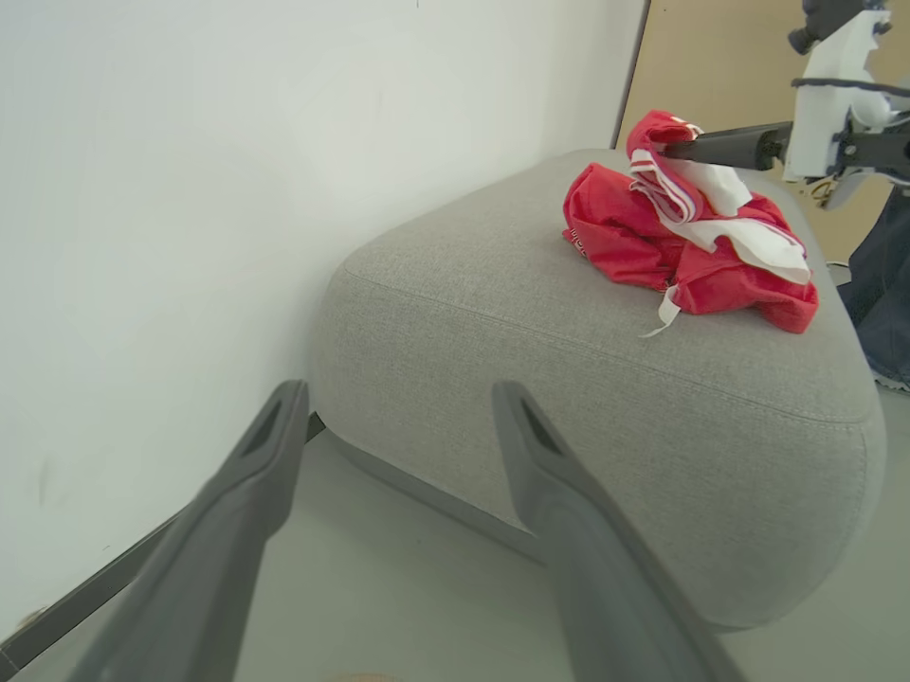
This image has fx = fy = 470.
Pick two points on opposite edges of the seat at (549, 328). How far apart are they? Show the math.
True size ≈ 50.6 cm
Edge pixels: (353, 252), (885, 459)
Apparent size = sqrt((885 - 353)^2 + (459 - 252)^2) = 571 px
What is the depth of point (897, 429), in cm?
82.6
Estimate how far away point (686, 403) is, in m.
0.357
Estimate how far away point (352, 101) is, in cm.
56.3
